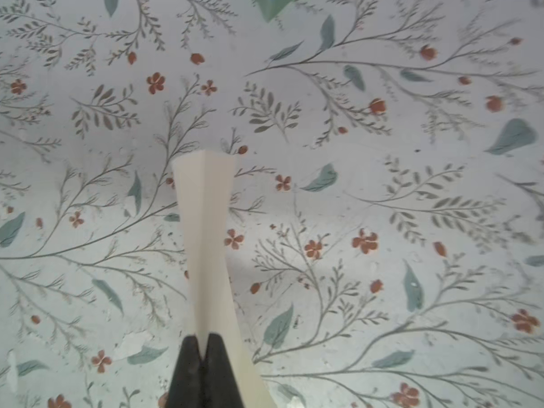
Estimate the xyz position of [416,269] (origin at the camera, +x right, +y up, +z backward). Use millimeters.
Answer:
(95, -41, -241)

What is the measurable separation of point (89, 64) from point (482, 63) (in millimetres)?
306

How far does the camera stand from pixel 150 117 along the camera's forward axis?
228 mm

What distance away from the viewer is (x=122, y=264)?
0.719 feet

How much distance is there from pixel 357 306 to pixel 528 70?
0.653 ft

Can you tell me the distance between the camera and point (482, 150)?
25.1 cm

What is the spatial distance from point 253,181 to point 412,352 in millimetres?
151

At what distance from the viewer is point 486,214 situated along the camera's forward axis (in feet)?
0.813

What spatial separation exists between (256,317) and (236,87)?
16.5 centimetres

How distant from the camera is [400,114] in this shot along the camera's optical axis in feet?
0.812

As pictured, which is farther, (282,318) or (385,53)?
(385,53)

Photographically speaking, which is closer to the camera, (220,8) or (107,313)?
(107,313)

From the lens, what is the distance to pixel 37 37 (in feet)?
0.731

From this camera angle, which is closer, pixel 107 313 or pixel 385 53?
pixel 107 313

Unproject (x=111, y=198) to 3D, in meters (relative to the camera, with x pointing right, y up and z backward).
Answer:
(-0.129, 0.004, -0.221)

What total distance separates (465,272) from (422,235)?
34mm

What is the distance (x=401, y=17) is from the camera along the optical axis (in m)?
0.253

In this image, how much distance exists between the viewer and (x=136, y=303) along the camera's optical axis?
8.60 inches

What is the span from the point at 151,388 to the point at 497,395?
228 millimetres

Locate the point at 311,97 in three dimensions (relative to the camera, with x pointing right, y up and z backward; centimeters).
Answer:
(2.8, 7.8, -24.2)

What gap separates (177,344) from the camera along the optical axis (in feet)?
0.722
